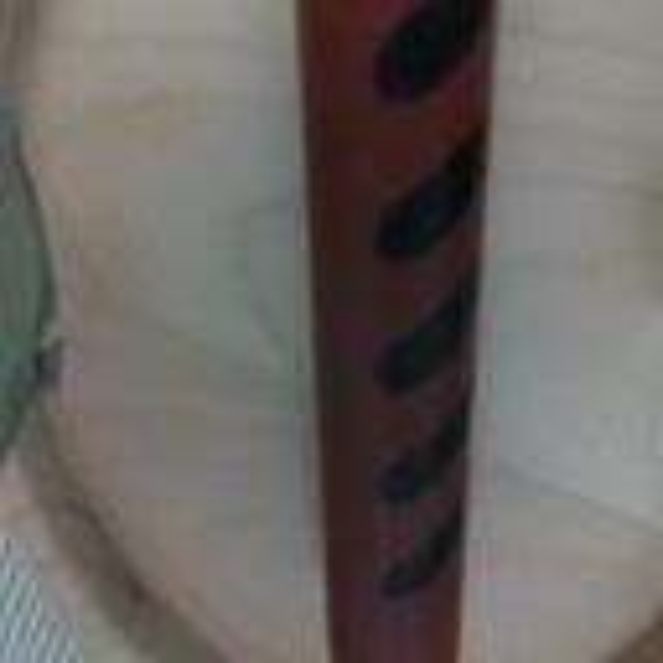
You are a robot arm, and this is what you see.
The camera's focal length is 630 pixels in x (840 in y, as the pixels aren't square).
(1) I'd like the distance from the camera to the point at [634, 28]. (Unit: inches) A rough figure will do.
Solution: 3 in.
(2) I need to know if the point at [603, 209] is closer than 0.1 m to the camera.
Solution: Yes.
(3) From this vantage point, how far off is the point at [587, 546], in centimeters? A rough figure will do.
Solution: 10 cm.
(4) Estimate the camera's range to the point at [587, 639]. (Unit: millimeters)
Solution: 104 mm.
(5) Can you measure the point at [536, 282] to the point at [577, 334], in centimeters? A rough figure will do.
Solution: 1 cm.
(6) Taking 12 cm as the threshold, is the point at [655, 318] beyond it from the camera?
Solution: No.
